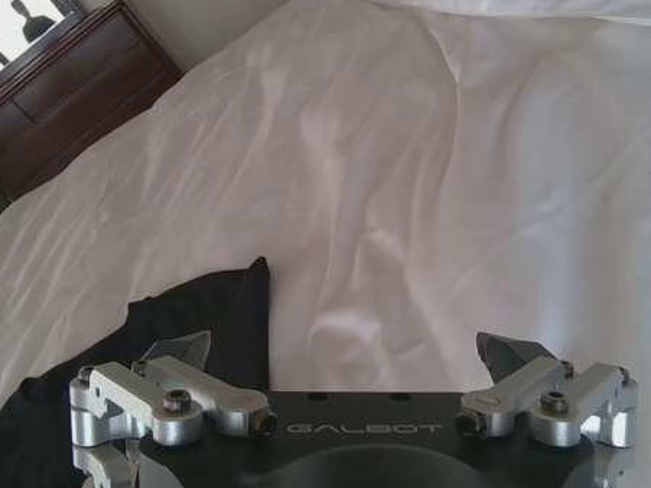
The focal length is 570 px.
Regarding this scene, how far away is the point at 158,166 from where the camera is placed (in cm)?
103.5

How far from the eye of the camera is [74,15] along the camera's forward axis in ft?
10.019

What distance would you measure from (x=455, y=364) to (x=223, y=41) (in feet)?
11.048

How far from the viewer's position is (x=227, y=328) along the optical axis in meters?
0.526

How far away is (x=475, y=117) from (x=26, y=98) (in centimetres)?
287.0

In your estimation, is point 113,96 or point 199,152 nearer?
point 199,152

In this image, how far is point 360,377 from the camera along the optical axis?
0.402 metres

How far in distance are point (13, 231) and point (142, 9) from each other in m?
2.282

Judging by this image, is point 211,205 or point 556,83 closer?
point 556,83

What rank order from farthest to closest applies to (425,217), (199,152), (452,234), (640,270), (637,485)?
(199,152) → (425,217) → (452,234) → (640,270) → (637,485)

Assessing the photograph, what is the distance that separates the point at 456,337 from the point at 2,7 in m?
3.446

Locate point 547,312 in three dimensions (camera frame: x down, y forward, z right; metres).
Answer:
(0.041, 0.340, 0.133)

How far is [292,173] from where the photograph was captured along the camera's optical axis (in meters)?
0.689

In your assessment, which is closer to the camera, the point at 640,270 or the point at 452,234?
the point at 640,270

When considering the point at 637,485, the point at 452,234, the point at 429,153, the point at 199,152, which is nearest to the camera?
the point at 637,485

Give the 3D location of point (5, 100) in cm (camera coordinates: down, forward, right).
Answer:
(-72.1, 275.4, -160.7)

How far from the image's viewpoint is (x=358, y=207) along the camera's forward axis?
0.550m

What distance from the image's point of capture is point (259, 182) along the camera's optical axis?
2.348 feet

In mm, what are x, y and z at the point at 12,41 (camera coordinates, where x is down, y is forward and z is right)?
(-1128, 3033, -1741)

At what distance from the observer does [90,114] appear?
2901 millimetres

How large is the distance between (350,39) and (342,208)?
44.0cm

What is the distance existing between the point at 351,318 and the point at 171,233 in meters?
0.389

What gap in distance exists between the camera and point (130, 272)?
74.0 centimetres
